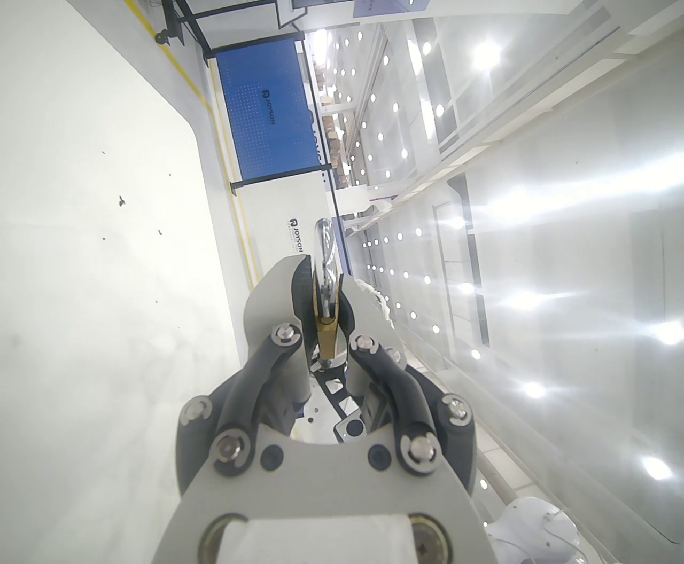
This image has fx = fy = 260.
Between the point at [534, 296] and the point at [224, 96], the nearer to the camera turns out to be the point at [224, 96].
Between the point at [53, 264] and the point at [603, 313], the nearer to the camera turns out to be the point at [53, 264].
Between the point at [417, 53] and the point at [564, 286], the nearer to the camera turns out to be the point at [564, 286].
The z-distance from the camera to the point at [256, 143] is 9.2 feet.
